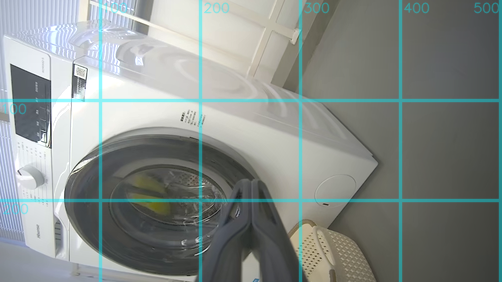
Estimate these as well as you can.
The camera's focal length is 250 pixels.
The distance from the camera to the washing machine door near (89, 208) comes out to five hundred twelve millimetres.
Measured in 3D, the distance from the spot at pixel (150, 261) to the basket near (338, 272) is four hundred sixty millimetres.
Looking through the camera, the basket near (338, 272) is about four hundred forty-four millimetres away.
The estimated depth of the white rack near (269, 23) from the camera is one thousand sixteen millimetres.
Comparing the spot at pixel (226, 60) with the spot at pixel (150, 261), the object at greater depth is the spot at pixel (226, 60).
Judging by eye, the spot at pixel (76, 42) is four hundred forty-eight millimetres from the camera.
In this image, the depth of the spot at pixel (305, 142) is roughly five hundred millimetres.
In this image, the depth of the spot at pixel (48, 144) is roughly four hundred fifty-nine millimetres.
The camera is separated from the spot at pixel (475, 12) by four hundred fifty-five millimetres.
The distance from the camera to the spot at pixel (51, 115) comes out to four hundred thirty-one millimetres.
